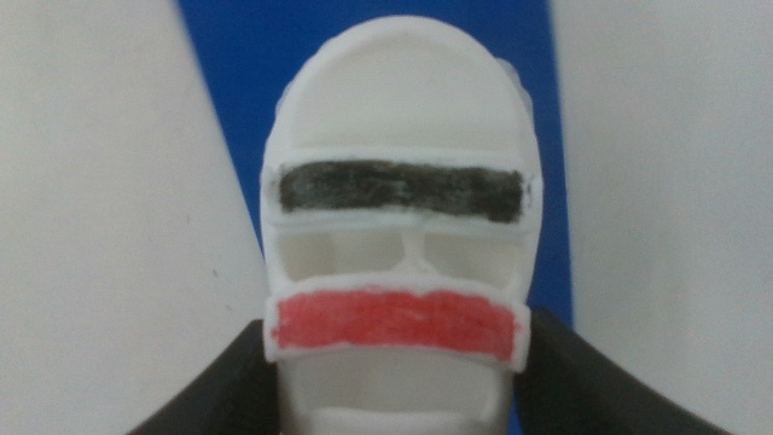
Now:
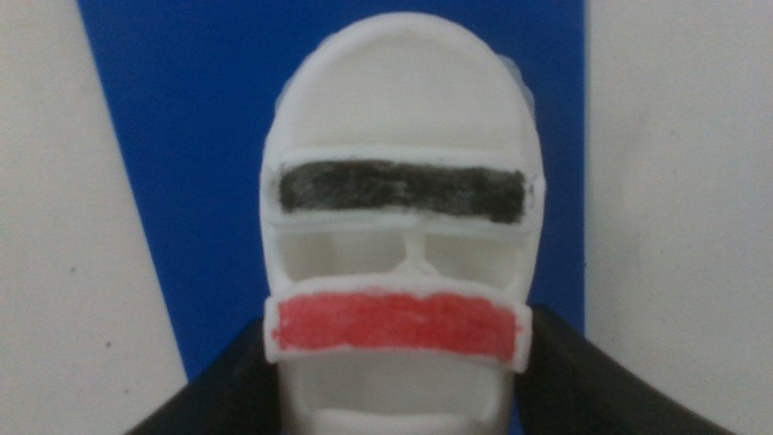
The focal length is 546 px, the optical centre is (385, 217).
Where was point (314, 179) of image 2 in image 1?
moved
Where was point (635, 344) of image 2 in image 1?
[604, 242]
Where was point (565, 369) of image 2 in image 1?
on the gripper
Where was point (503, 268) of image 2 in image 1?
moved
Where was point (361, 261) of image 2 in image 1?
moved
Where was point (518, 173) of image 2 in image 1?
moved
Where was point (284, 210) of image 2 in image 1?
moved
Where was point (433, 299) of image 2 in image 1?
moved
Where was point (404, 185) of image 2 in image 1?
moved
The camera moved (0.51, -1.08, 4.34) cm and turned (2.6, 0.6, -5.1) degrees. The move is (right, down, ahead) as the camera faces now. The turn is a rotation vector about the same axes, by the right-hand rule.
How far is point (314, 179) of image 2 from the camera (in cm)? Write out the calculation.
Same point in image 1: it moved, so can't triangulate
Depth ≈ 10.2 cm
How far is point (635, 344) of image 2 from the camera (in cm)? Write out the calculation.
Same point in image 1: (604, 242)
Lens distortion: small
Without the rotation = (604, 242) rotated by (-2.6, -0.6, 5.1) degrees = (594, 286)
Disparity in y = 286 − 344 = -58 px
Pixels from centre = 286 − 217 = 69 px
Depth = (focal length × move down − pixels from centre × move ahead) / disparity = (546 × (-1.08) − 69 × 4.34) / (-58) = (-589.68 − 299.46) / (-58) = -889.14 / (-58) = 15.3 cm
